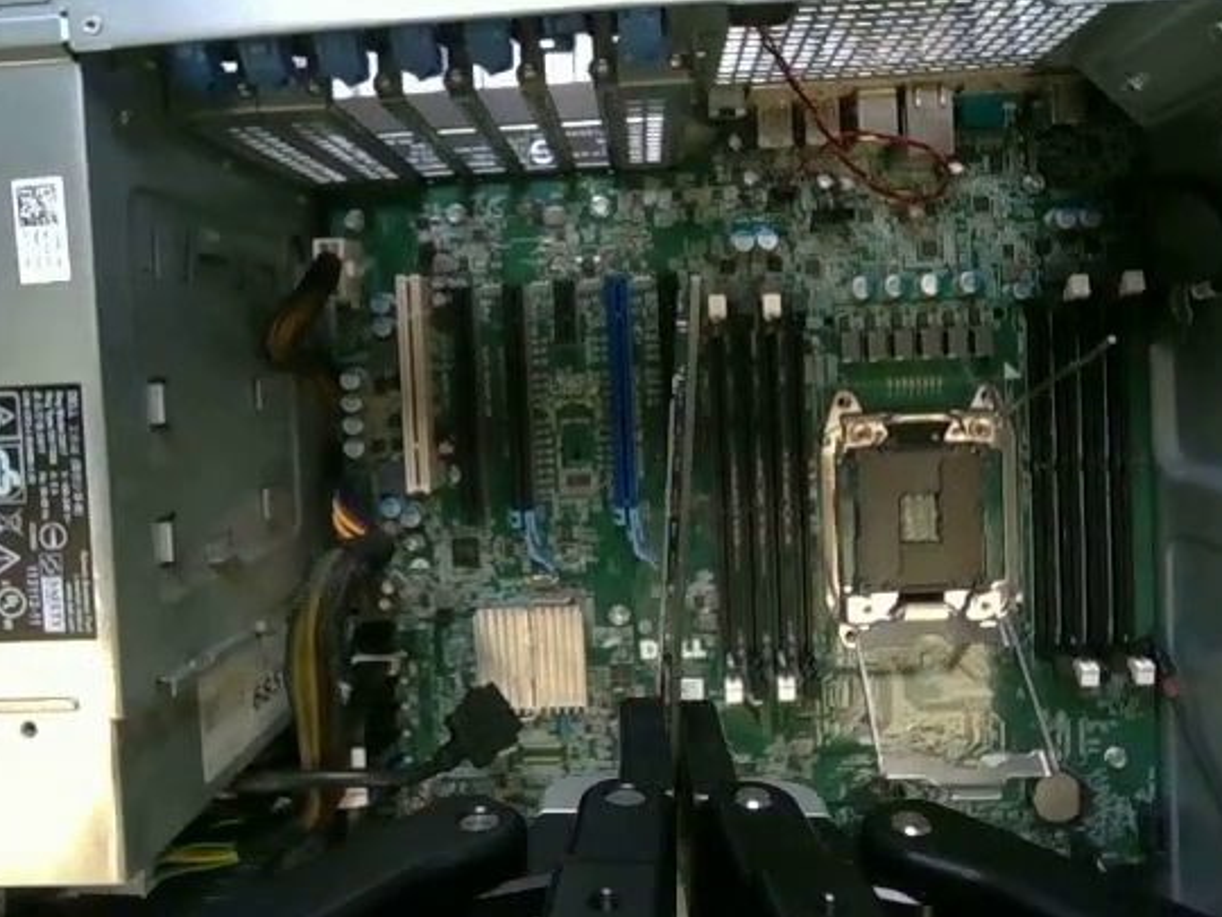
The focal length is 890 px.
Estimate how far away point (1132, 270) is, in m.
0.348
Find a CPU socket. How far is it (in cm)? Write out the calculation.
Location: (919, 483)
Edges: (916, 413), (923, 618)
Apparent size = √((923 - 916)² + (618 - 413)²) = 205 px
Real size ≈ 8.2 cm
Depth = focal length × real size / apparent size = 890 × 8.2 / 205 = 35.6 cm
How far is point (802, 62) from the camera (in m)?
0.297
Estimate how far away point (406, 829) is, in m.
0.097
